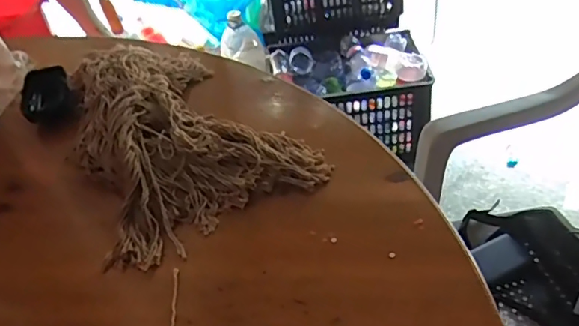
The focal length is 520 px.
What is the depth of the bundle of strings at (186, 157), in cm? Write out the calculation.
Endpoints: (80, 163), (329, 165)
Actual span ≈ 28.6 cm
Apparent span = √((329 - 80)² + (165 - 163)²) = 249 px
Distance = focal length × actual span / apparent span = 520 × 28.6 / 249 = 59.7 cm
